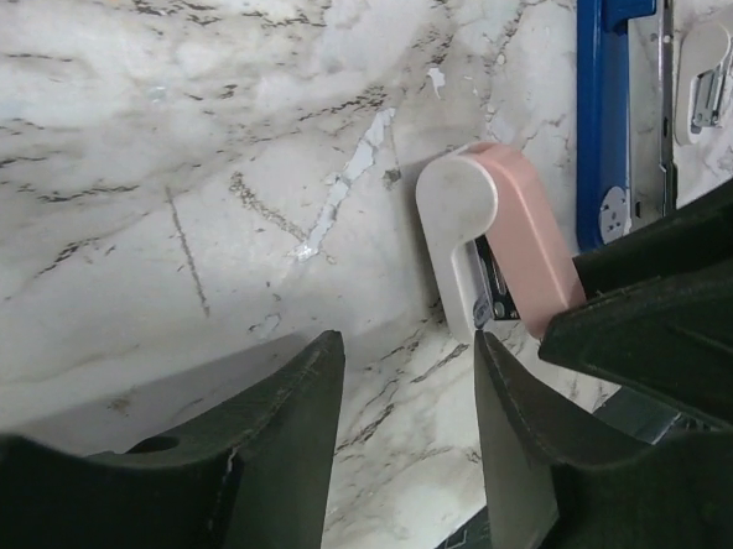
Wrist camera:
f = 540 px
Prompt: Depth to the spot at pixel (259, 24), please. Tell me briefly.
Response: From the viewpoint of this photo, the spot at pixel (259, 24) is 5.3 inches away.

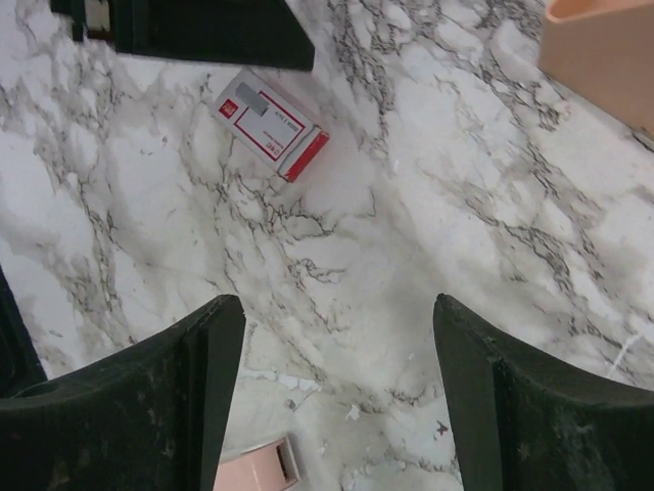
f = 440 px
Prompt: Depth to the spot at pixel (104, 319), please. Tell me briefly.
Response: From the viewpoint of this photo, the spot at pixel (104, 319) is 12.1 inches away.

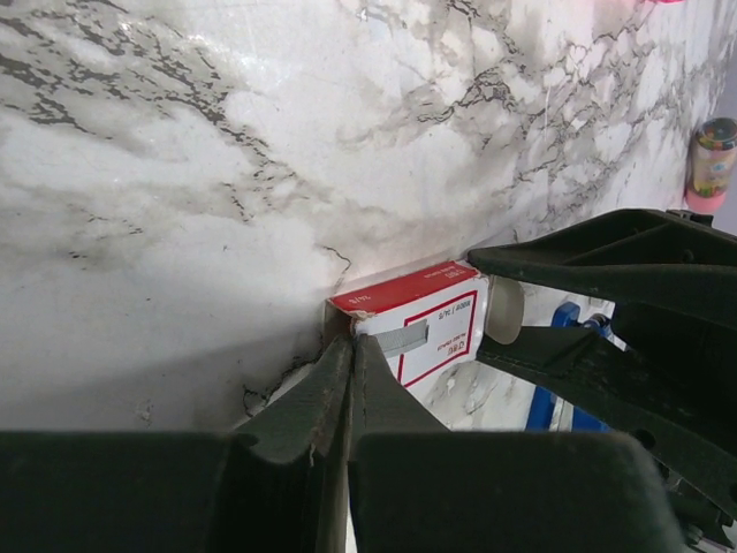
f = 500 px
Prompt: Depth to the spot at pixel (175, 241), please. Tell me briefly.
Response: From the viewpoint of this photo, the spot at pixel (175, 241) is 4.2 inches away.

